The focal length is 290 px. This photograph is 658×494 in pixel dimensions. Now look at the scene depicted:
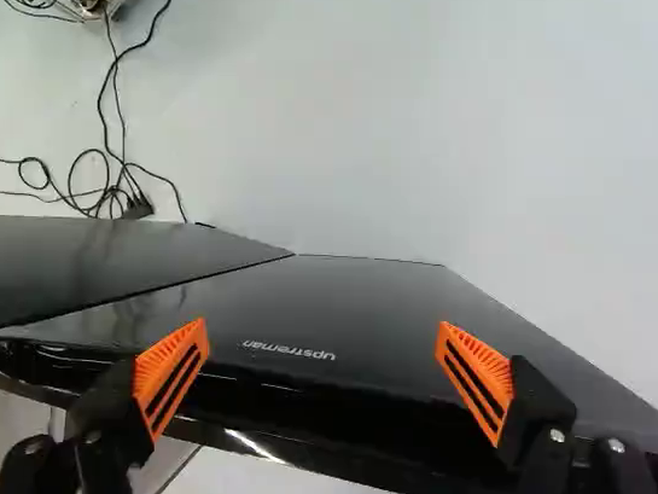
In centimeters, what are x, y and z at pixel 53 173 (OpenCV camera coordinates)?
(-115.5, -30.9, 118.7)

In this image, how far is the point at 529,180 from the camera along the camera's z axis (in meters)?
0.81

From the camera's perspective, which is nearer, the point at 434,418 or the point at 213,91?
the point at 434,418

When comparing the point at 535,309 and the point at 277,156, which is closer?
the point at 535,309

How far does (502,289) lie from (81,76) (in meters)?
1.69

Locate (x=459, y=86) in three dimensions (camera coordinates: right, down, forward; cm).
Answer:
(36.4, -44.9, 83.8)

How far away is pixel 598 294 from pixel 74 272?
3.708ft

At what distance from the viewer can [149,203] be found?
1091 millimetres

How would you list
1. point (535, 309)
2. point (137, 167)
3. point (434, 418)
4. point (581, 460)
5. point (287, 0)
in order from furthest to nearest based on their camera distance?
point (137, 167), point (287, 0), point (535, 309), point (434, 418), point (581, 460)

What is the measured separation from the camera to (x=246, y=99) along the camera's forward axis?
0.98 m

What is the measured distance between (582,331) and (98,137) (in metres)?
1.77

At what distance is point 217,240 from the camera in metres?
0.77

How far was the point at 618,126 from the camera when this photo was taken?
2.483 ft

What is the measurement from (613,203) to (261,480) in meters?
1.43

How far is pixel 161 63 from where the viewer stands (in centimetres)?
104.3

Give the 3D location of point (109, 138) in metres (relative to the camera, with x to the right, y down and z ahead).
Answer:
(-0.849, -0.418, 1.113)

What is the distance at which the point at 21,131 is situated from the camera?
1.21 metres

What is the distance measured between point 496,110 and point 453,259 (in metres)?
0.42

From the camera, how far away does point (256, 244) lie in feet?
2.86

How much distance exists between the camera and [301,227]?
959 mm

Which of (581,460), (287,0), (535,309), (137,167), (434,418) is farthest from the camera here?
(137,167)

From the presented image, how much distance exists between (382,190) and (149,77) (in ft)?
3.07

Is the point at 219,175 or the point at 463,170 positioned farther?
the point at 219,175
